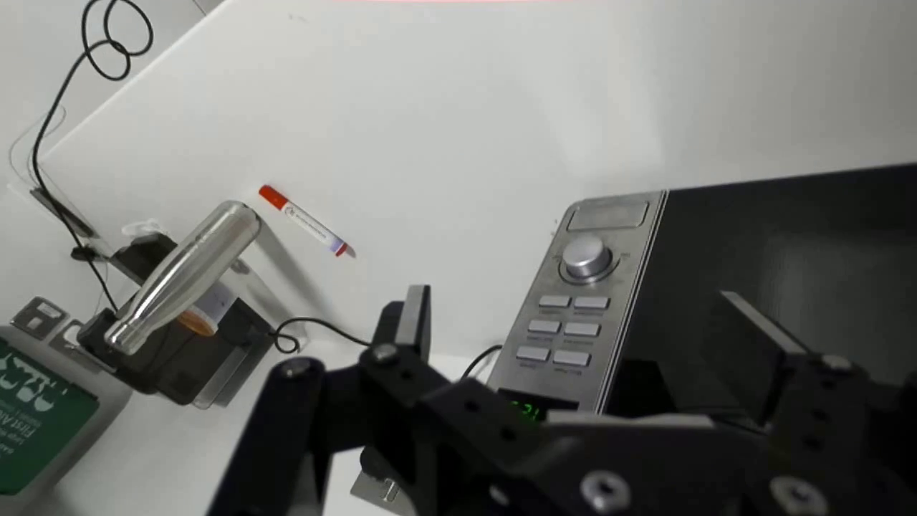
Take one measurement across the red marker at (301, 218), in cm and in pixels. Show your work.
Actual size ≈ 15.5 cm
Edge pixels: (261, 186), (351, 257)
Size in the image = √((351 − 261)² + (257 − 186)²) = 115 px
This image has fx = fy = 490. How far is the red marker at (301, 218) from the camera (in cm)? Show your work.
Distance from the camera = focal length × actual size / size in the image = 490 × 15.5 / 115 = 66.0 cm
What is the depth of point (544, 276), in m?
0.367
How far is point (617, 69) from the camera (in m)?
0.333
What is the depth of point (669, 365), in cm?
26.6
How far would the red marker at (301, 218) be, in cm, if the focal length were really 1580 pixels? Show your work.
Distance from the camera = focal length × actual size / size in the image = 1580 × 15.5 / 115 = 213.0 cm
